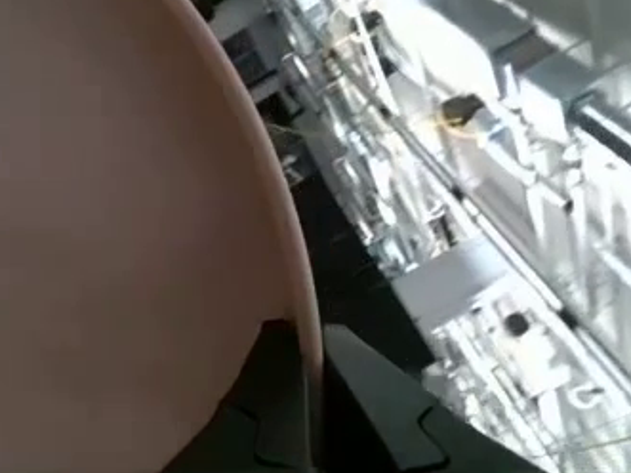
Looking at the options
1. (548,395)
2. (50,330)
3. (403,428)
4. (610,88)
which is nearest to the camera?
(403,428)

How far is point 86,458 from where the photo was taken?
143mm

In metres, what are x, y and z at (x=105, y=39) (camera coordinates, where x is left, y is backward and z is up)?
(0.039, -0.111, 0.036)

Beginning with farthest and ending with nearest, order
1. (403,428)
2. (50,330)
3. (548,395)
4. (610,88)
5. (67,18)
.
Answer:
(548,395) > (610,88) > (50,330) > (67,18) > (403,428)

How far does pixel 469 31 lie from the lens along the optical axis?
12.607 ft

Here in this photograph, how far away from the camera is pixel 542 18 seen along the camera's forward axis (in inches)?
139.18

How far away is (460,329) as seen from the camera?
4943 mm

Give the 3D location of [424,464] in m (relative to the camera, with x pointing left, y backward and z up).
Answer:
(-0.011, -0.062, -0.023)

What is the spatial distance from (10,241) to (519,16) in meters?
3.991

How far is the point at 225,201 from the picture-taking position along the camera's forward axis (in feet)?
0.373

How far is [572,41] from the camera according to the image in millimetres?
3410

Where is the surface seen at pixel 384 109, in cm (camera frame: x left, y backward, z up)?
(-55.3, -519.0, 104.3)

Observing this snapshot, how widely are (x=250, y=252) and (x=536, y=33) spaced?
3924mm

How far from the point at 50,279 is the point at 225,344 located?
0.148 ft

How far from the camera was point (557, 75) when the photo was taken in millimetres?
3416

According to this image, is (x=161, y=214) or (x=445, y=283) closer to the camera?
(x=161, y=214)

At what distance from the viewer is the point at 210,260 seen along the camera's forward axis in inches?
4.70

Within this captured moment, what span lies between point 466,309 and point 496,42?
208.5cm

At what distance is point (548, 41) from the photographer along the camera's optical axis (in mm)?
3576

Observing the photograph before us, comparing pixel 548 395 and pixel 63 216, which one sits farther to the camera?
pixel 548 395

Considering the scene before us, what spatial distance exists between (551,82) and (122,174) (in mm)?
3616
